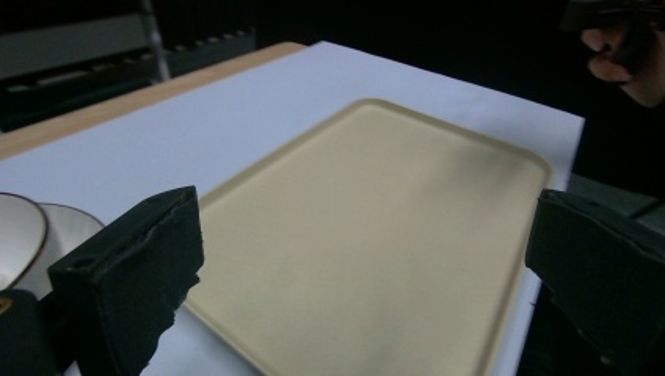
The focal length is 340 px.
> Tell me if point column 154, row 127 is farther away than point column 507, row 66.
no
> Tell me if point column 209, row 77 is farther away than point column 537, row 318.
yes
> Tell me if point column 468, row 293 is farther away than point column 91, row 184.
no
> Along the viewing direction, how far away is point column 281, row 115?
467 mm
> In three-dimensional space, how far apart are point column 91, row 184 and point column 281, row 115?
235 mm
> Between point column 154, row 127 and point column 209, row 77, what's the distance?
206 mm
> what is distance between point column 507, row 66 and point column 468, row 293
723 mm
